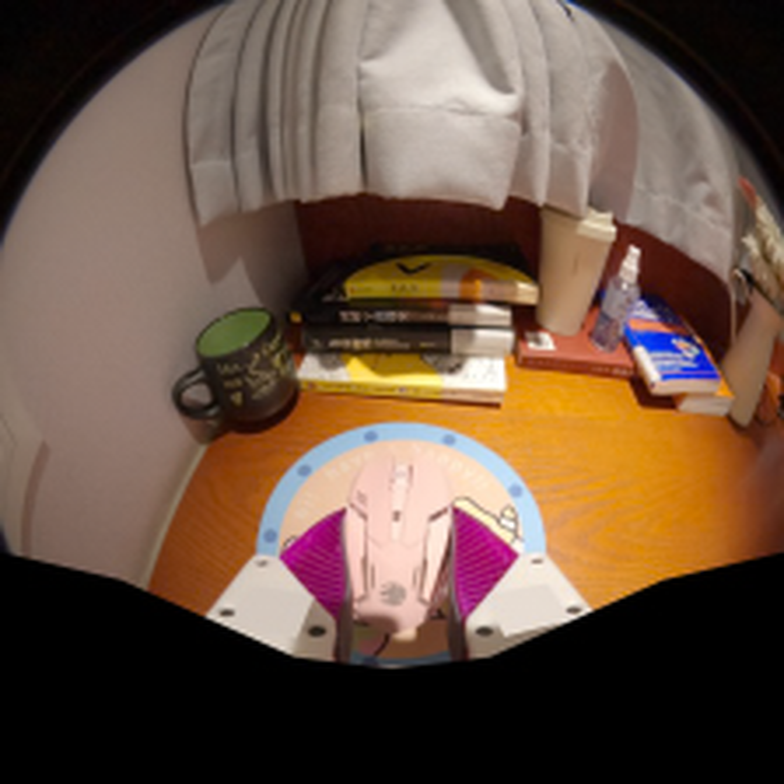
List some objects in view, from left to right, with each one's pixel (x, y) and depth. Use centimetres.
black mug: [246, 358], 23.3 cm
round blue mouse pad: [316, 484], 24.3 cm
book: [372, 309], 30.7 cm
book: [411, 341], 30.3 cm
book: [463, 379], 28.6 cm
book: [488, 274], 30.0 cm
book: [540, 348], 31.5 cm
beige cup: [572, 260], 26.0 cm
clear spray bottle: [621, 295], 25.1 cm

